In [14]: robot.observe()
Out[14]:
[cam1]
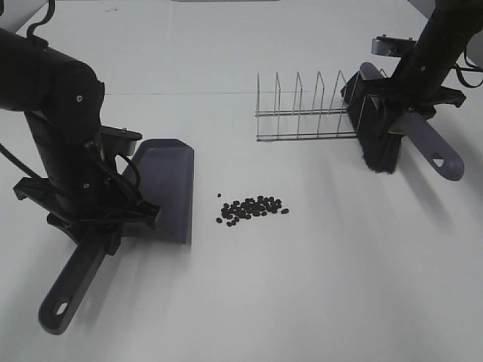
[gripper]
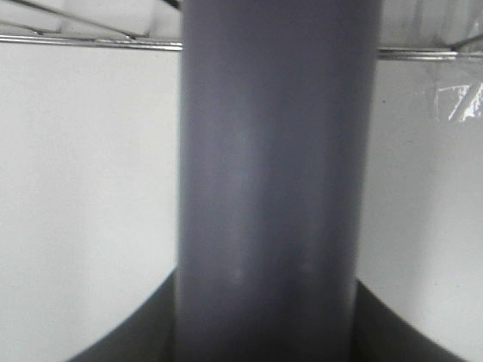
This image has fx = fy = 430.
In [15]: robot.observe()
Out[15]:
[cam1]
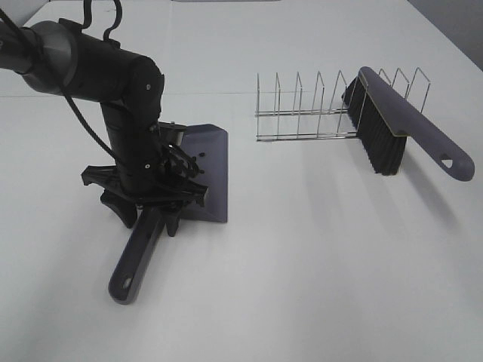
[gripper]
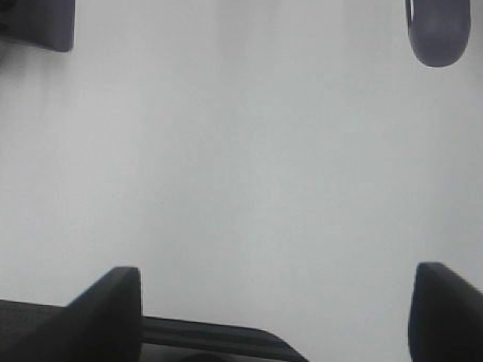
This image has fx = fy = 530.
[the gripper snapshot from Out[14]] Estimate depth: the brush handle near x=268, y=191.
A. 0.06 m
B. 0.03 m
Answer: A
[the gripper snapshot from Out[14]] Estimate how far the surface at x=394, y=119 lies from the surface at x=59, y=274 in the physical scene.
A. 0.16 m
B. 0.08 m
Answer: A
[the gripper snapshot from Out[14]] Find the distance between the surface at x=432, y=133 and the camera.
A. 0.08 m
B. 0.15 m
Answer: B
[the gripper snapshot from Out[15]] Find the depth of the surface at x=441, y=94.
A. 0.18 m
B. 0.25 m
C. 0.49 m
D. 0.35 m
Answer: D
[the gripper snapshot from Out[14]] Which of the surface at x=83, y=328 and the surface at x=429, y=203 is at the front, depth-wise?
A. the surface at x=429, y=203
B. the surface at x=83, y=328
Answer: A
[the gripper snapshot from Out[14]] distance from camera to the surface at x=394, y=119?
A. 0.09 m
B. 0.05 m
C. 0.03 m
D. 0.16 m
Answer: D
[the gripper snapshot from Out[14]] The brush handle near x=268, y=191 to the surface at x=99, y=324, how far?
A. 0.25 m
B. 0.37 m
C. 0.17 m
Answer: C
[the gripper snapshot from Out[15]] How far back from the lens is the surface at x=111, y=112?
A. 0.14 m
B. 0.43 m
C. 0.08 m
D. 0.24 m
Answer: B
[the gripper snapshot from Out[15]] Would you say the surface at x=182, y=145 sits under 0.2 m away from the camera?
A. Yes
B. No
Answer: B
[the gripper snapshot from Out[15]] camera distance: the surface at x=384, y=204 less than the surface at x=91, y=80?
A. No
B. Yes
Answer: B
